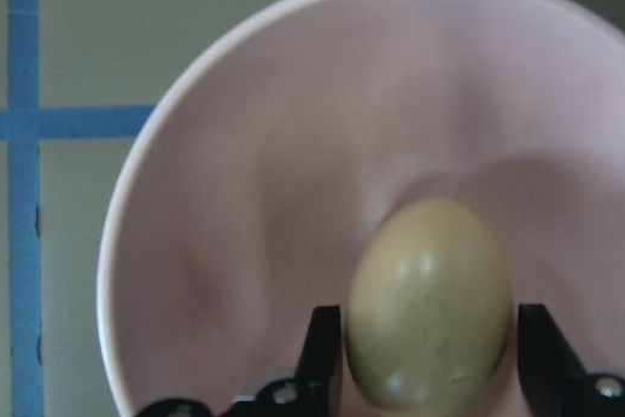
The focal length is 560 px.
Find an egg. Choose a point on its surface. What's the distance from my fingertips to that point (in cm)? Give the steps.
Where the fingertips would meet: pixel (427, 336), depth ~ 16.0 cm
Egg: pixel (428, 303), depth ~ 13.5 cm
Forward = object depth - fingertip depth = 13.5 - 16.0 = -2.5 cm
Right of the fingertips ~ -0.2 cm
Down from the fingertips ~ -1.7 cm
Distance = sqrt(forward**2 + right**2 + down**2) = sqrt((-2.5)**2 + (-0.2)**2 + (-1.7)**2) = 3.0 cm
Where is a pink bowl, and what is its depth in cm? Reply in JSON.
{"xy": [418, 75], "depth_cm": 14.5}
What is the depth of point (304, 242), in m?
0.161
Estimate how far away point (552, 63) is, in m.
0.129
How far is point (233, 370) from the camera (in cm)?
14.0
